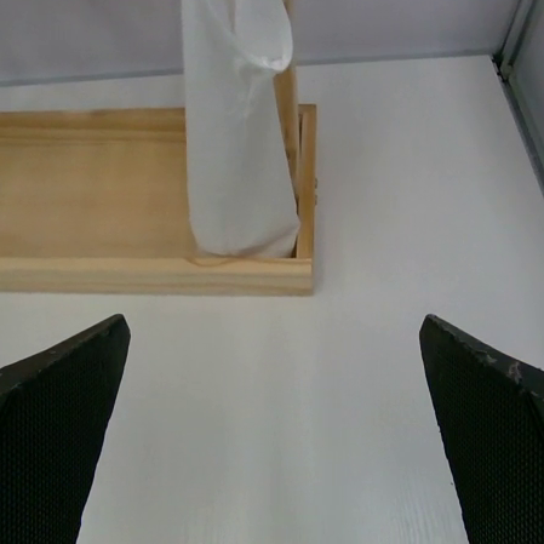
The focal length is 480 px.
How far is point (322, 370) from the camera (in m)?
0.461
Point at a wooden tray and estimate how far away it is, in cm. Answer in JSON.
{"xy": [21, 201], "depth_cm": 59.0}
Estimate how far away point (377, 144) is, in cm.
61.0
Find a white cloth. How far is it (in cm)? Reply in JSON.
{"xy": [236, 32], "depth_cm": 23.8}
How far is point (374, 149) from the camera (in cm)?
60.6
